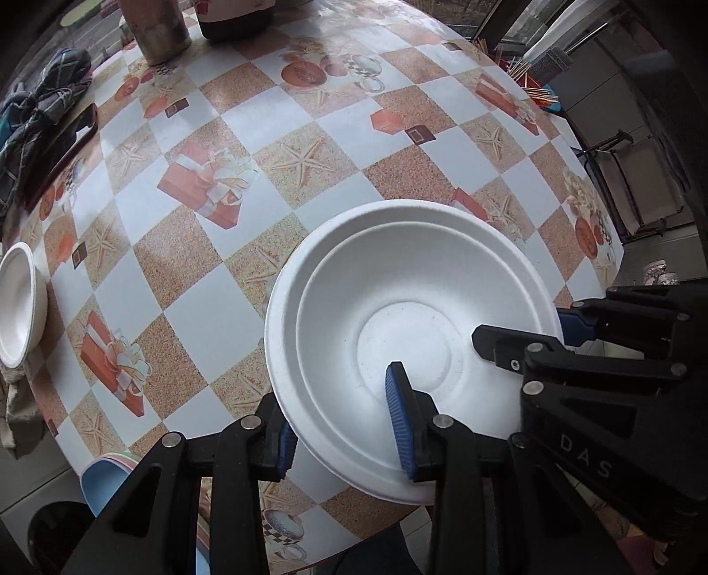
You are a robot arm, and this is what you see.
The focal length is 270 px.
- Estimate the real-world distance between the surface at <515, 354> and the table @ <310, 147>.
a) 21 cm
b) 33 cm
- a
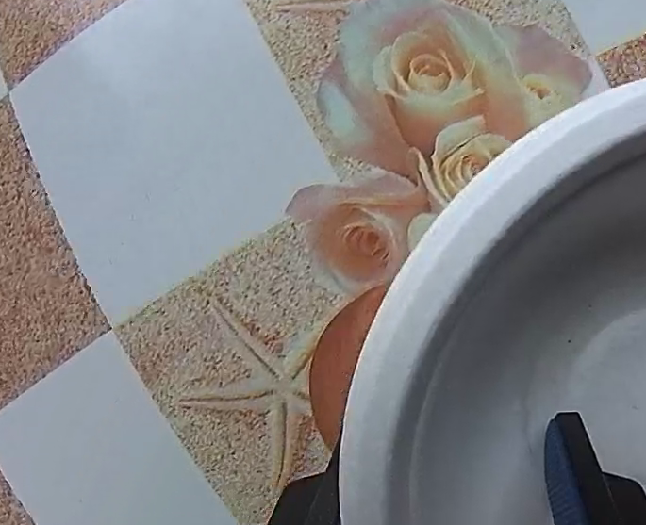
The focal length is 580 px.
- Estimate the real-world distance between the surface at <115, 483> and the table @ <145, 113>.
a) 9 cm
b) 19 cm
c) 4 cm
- a
